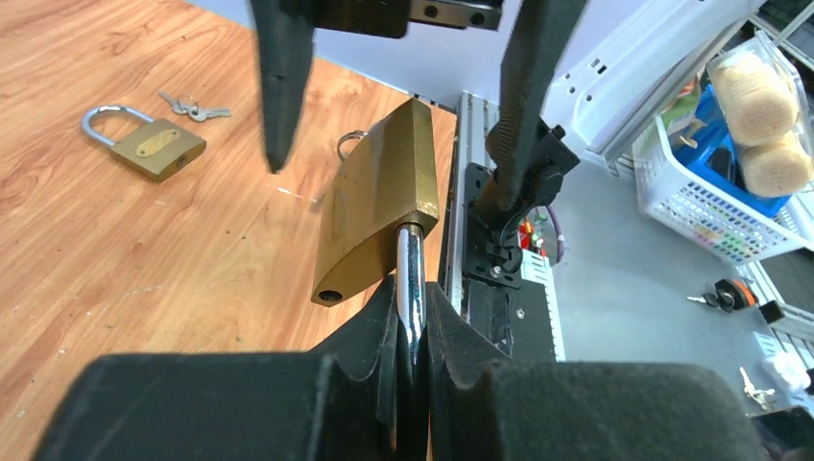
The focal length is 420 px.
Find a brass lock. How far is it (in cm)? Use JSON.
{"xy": [159, 148], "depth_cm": 38.5}
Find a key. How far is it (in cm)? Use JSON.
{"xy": [199, 114], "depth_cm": 44.9}
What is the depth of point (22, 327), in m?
0.27
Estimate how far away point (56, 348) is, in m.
0.27
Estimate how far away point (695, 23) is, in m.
0.34
